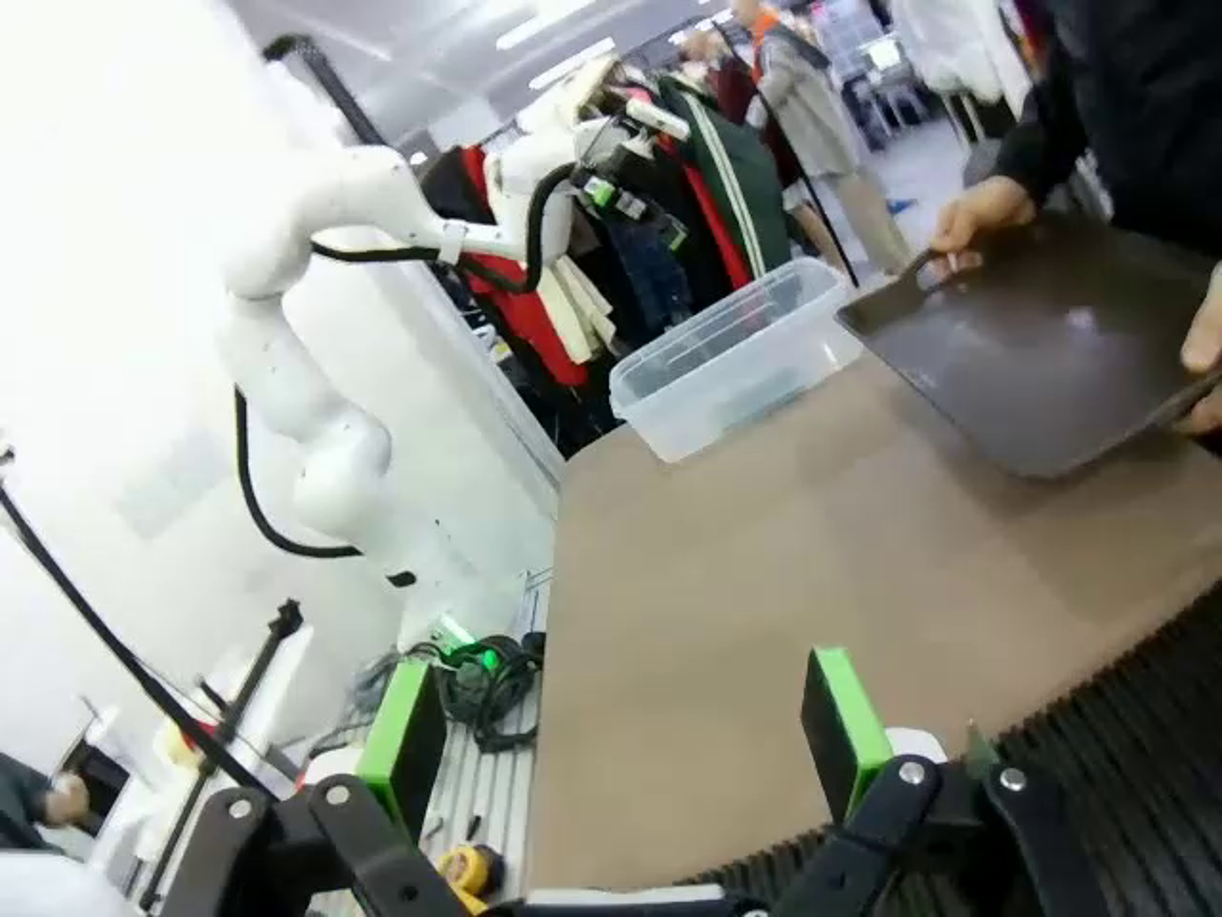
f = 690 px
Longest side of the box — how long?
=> around 29.8 centimetres
